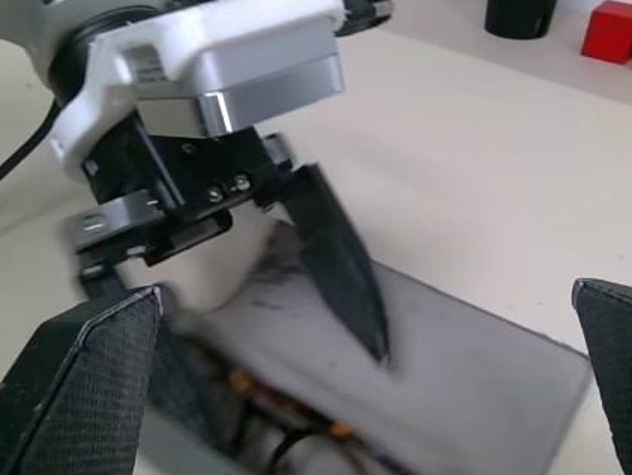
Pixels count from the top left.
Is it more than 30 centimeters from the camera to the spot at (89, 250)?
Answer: No
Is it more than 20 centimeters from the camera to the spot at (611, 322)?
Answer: No
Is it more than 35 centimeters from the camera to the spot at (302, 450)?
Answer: No
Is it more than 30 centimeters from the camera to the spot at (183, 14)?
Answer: No
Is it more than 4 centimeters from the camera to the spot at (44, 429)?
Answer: Yes
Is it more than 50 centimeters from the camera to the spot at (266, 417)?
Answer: No
